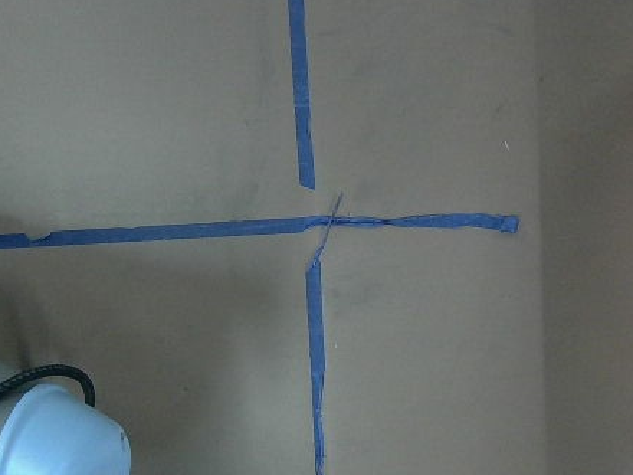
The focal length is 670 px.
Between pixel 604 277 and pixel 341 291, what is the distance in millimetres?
172

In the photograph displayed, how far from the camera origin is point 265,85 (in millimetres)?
426

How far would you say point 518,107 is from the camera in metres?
0.423

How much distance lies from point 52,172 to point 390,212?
0.222 m

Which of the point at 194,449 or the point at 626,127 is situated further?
the point at 194,449

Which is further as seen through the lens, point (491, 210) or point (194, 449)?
point (194, 449)

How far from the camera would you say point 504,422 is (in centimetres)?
45.0

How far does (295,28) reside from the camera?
421 millimetres

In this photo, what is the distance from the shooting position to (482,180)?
0.430 meters

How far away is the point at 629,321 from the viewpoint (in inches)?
17.25

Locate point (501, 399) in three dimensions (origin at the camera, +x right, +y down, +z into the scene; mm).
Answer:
(125, 110, 449)

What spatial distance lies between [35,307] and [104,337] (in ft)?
0.166

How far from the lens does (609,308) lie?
0.438 metres

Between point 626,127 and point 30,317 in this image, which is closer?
point 626,127

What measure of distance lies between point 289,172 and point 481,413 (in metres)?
0.208

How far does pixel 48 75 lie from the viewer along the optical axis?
1.411ft

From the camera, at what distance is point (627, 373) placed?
0.443m

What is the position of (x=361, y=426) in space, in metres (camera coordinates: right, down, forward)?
(0.031, 0.130, 0.455)

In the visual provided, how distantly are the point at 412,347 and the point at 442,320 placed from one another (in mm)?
27

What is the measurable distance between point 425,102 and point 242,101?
0.116 m

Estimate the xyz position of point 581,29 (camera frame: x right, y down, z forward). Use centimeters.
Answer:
(16.4, -12.8, 41.5)
